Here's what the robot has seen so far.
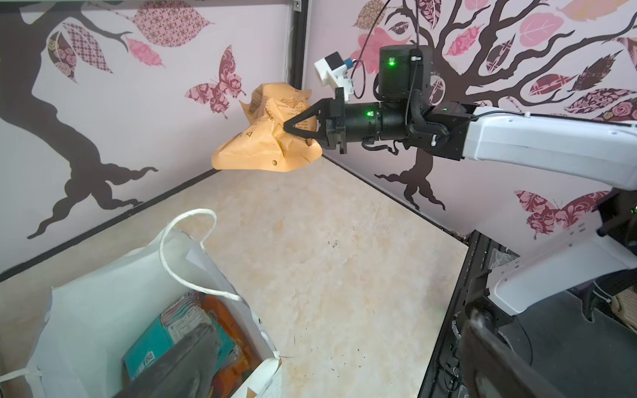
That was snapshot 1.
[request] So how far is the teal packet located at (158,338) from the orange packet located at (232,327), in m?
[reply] 0.09
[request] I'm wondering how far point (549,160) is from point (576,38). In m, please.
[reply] 0.35
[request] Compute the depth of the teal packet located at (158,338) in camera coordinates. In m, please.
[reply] 0.36
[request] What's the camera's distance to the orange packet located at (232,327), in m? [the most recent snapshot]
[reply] 0.38
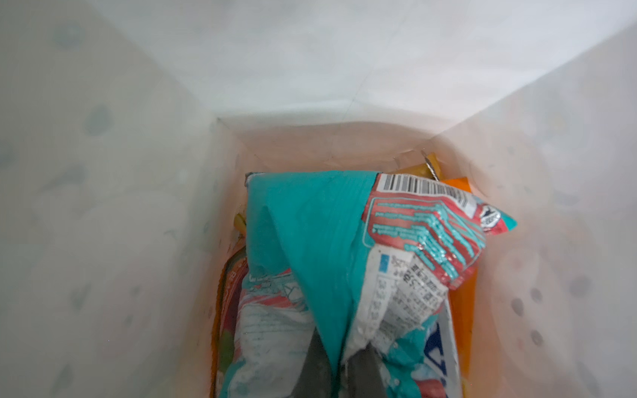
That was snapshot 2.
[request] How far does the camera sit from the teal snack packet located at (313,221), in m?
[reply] 0.09
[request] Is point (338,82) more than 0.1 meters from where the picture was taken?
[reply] No
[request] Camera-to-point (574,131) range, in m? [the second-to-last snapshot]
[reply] 0.25
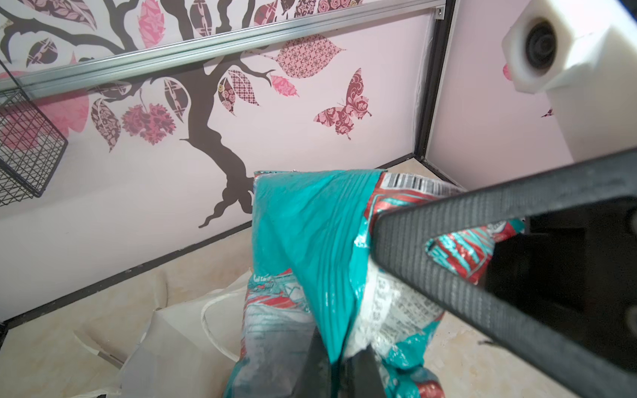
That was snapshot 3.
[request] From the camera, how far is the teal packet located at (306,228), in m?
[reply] 0.10
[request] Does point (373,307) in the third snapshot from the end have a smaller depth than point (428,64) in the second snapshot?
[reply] No
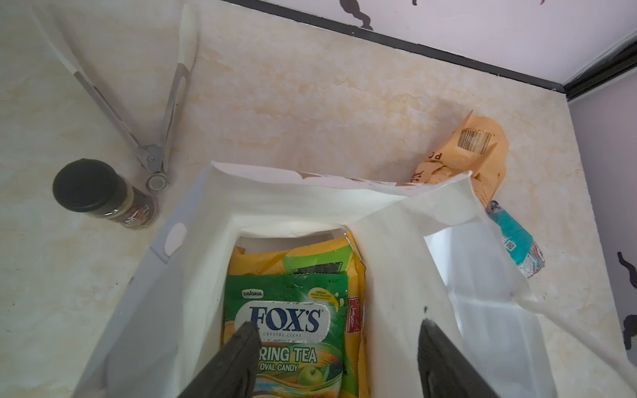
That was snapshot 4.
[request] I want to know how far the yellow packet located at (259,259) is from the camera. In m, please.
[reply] 0.29
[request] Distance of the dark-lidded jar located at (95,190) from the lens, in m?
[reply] 0.21
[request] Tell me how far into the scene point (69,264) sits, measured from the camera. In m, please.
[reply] 0.29
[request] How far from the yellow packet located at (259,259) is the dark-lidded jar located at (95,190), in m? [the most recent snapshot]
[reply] 0.15
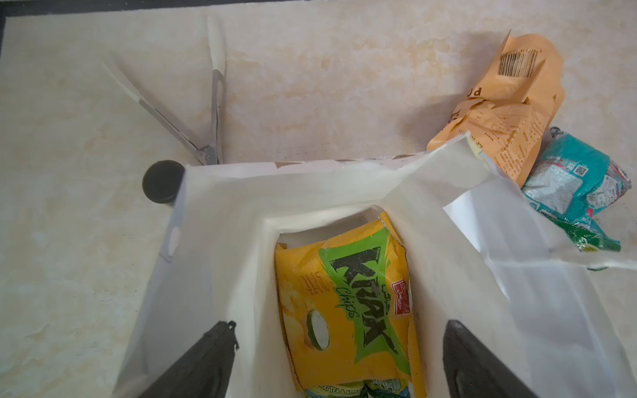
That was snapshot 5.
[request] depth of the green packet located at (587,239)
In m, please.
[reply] 0.30
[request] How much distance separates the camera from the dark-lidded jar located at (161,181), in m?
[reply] 0.26
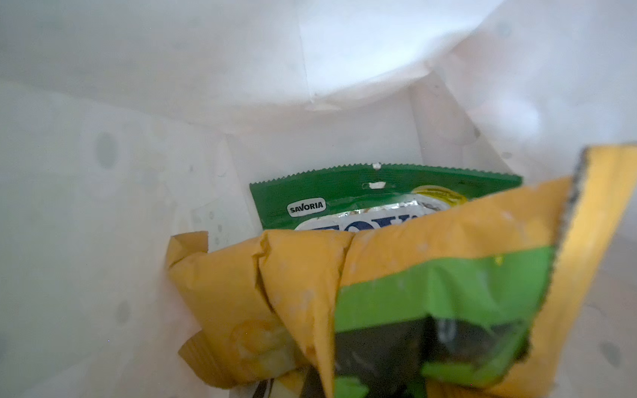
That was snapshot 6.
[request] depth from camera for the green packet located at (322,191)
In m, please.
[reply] 0.14
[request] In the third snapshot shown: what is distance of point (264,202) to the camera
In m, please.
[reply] 0.11
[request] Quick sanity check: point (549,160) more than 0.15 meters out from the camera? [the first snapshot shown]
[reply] Yes
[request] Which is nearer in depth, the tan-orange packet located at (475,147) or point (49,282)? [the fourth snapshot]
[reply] point (49,282)
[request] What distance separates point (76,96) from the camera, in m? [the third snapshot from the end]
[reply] 0.32
